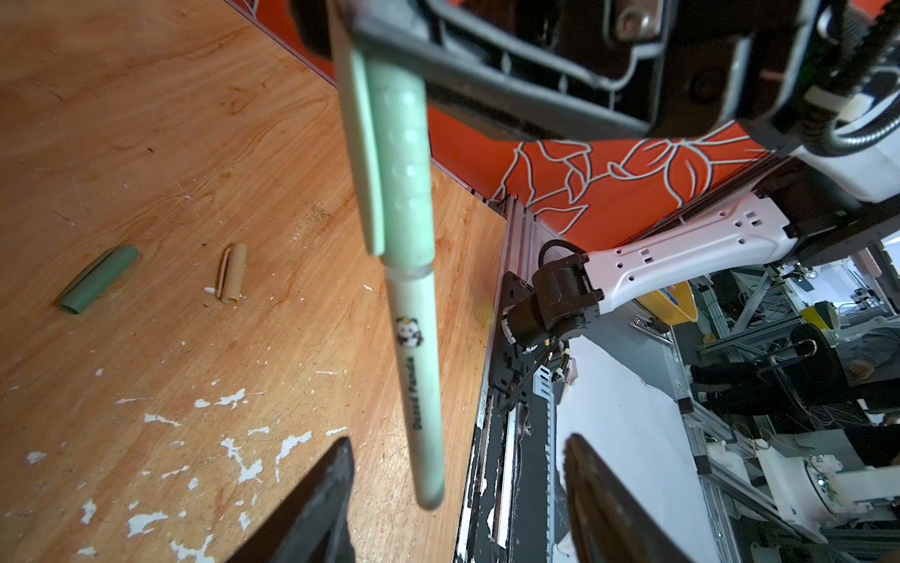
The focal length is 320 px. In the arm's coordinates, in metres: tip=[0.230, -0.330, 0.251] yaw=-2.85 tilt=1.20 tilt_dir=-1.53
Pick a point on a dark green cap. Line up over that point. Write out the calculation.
Dark green cap: pixel (97, 287)
Where the gripper would land: (447, 455)
Offset right in the picture ~ -0.181 m
Offset up in the picture ~ 0.123 m
Picture right, in the arm's axes = (cos(yaw), sin(yaw)) = (cos(-2.85), sin(-2.85)) = (-0.958, -0.287)
Picture up, in the arm's axes = (-sin(yaw), cos(yaw)) = (0.287, -0.958)
Move = offset right * picture right + offset up * picture up = -0.181 * (-0.958, -0.287) + 0.123 * (0.287, -0.958) = (0.209, -0.066) m
New position = tip + move = (0.230, -0.330) + (0.209, -0.066) = (0.439, -0.396) m
Distance to move = sqrt(0.209**2 + (-0.066)**2) = 0.219 m
Lined up before moving (within 0.02 m)? 0.219 >= 0.02, so no
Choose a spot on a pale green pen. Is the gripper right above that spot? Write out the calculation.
Pale green pen: pixel (414, 365)
Where the gripper would land: (447, 455)
Offset right in the picture ~ -0.024 m
Offset up in the picture ~ 0.014 m
Picture right, in the arm's axes = (cos(yaw), sin(yaw)) = (cos(-2.85), sin(-2.85)) = (-0.958, -0.287)
Picture up, in the arm's axes = (-sin(yaw), cos(yaw)) = (0.287, -0.958)
Move = offset right * picture right + offset up * picture up = -0.024 * (-0.958, -0.287) + 0.014 * (0.287, -0.958) = (0.027, -0.007) m
New position = tip + move = (0.230, -0.330) + (0.027, -0.007) = (0.257, -0.337) m
Distance to move = sqrt(0.027**2 + (-0.007)**2) = 0.028 m
Lined up (within 0.02 m)? 0.028 >= 0.02, so no
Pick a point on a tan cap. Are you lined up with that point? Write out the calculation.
Tan cap: pixel (232, 278)
Where the gripper would land: (447, 455)
Offset right in the picture ~ -0.105 m
Offset up in the picture ~ 0.160 m
Picture right, in the arm's axes = (cos(yaw), sin(yaw)) = (cos(-2.85), sin(-2.85)) = (-0.958, -0.287)
Picture up, in the arm's axes = (-sin(yaw), cos(yaw)) = (0.287, -0.958)
Move = offset right * picture right + offset up * picture up = -0.105 * (-0.958, -0.287) + 0.160 * (0.287, -0.958) = (0.147, -0.123) m
New position = tip + move = (0.230, -0.330) + (0.147, -0.123) = (0.377, -0.453) m
Distance to move = sqrt(0.147**2 + (-0.123)**2) = 0.192 m
Lined up (within 0.02 m)? 0.192 >= 0.02, so no
